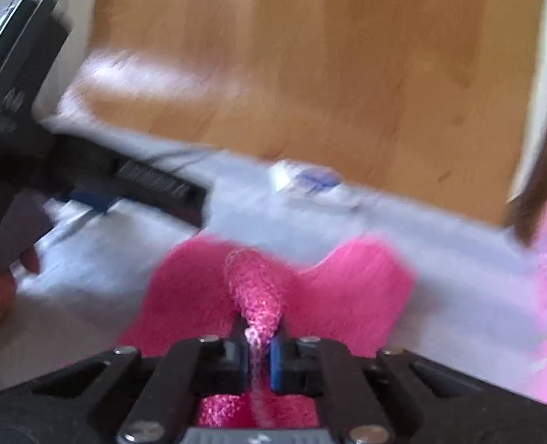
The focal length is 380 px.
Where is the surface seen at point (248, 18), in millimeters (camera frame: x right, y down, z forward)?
(-37, -325, 545)

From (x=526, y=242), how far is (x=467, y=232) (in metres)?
0.095

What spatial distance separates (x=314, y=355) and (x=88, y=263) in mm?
202

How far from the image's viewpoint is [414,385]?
73mm

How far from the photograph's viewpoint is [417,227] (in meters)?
0.381

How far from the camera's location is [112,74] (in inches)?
25.72

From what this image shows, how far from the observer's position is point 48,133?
0.505 ft

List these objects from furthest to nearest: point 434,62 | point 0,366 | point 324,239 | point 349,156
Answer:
1. point 349,156
2. point 434,62
3. point 324,239
4. point 0,366

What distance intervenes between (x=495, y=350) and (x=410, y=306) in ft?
0.230

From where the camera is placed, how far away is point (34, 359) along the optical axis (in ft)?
0.527

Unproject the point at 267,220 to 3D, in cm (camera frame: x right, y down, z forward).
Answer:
(-0.6, -0.1, 33.7)

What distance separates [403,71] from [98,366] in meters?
0.530

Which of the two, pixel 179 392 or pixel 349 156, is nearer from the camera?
pixel 179 392

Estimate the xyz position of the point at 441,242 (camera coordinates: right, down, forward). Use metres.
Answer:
(0.169, 0.019, 0.357)

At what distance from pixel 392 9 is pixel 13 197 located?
1.672 feet

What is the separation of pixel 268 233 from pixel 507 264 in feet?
0.812

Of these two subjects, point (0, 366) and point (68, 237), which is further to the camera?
point (68, 237)

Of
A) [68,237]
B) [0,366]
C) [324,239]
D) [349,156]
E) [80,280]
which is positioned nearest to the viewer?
[0,366]

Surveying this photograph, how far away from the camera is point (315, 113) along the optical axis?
558 mm

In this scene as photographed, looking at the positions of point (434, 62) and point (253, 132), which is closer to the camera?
point (434, 62)

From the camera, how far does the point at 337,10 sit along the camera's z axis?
0.488 meters

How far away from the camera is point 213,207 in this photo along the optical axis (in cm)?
34.8

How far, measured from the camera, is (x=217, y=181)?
40.4cm
